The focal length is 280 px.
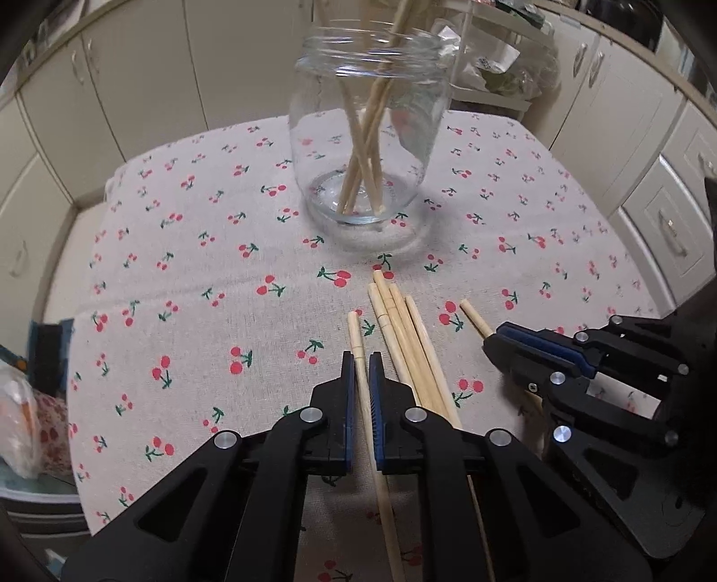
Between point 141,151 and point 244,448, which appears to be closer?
point 244,448

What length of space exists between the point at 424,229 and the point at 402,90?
9.6 centimetres

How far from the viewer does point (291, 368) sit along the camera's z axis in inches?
4.98

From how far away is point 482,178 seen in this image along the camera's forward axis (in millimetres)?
213

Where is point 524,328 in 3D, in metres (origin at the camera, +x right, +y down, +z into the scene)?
(0.087, 0.019, 0.123)

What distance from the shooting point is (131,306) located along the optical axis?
130mm

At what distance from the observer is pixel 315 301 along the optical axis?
0.475 feet

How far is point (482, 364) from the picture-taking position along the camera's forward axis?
0.437 feet

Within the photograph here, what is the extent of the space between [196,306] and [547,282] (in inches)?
8.95

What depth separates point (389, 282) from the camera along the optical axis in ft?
0.507

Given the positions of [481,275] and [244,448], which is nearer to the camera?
[244,448]

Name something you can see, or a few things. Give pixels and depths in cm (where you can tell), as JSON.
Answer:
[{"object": "table", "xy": [179, 277], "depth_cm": 14.4}, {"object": "glass jar", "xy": [367, 134]}]

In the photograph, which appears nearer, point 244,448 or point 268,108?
point 244,448

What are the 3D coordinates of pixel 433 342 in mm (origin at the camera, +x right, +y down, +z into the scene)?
(40, 26, 138)

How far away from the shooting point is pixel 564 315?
0.151 meters

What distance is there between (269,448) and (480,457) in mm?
61

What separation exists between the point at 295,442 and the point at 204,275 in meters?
0.119

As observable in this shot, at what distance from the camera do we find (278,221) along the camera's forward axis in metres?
0.171
